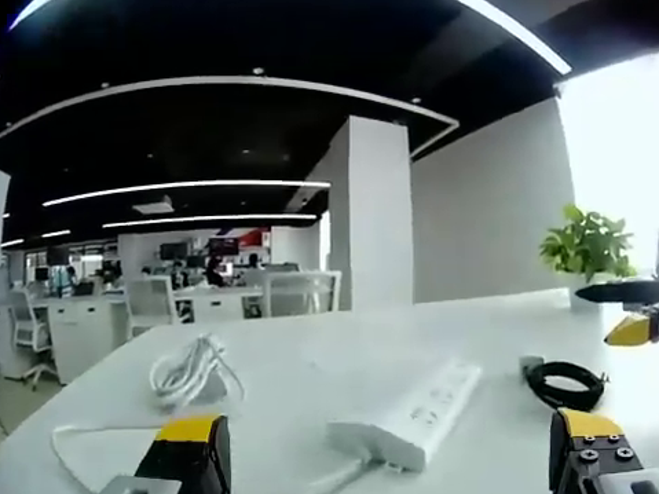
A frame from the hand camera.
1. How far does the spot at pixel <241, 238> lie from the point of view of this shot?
499.9 centimetres
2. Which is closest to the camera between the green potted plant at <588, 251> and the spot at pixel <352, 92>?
the green potted plant at <588, 251>
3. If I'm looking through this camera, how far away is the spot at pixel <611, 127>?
133.2 centimetres
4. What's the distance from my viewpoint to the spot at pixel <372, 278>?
271.5 centimetres
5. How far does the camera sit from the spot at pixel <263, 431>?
23.5 centimetres
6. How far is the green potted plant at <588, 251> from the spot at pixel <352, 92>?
251.7 centimetres
